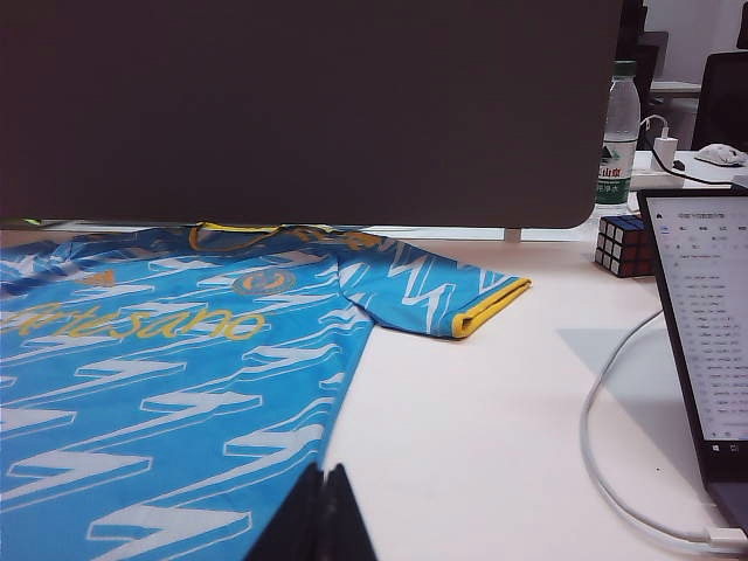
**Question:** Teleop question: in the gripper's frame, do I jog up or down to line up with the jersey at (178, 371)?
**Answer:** down

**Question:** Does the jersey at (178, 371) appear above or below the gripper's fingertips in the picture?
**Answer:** above

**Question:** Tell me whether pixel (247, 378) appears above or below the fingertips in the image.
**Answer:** above

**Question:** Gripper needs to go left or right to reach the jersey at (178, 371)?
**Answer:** left

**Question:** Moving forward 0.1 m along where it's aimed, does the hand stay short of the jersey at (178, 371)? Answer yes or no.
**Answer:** yes

